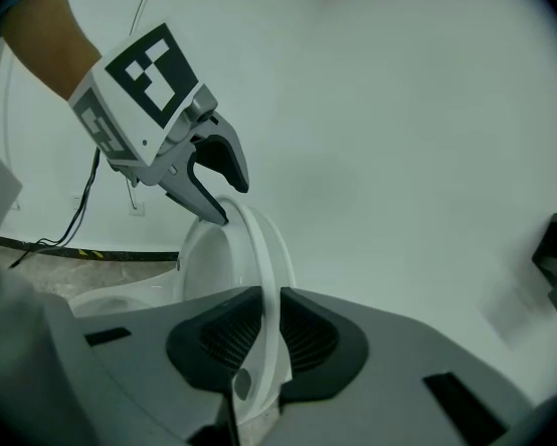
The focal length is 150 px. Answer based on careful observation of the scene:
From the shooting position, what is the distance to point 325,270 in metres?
0.46

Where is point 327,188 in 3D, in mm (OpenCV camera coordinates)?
(151, -106, 451)

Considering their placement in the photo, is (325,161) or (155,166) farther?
(325,161)

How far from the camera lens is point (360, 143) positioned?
356 millimetres

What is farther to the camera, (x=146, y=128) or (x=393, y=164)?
(x=393, y=164)

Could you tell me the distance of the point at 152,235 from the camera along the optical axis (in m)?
0.84

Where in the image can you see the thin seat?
[262,248]

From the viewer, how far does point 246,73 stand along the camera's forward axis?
1.798 feet

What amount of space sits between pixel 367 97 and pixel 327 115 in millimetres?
143

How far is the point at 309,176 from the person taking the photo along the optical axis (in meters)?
0.50

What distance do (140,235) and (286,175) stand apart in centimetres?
100.0

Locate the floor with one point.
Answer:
(42, 274)

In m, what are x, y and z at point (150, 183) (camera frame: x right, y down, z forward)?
(-0.108, -0.032, 0.102)

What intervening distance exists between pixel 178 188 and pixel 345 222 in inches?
15.73

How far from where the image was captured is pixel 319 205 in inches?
18.72

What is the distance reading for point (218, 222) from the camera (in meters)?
0.17

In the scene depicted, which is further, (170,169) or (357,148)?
(357,148)

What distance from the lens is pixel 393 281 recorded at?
0.31 meters

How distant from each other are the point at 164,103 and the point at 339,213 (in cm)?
43.6

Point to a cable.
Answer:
[78,215]
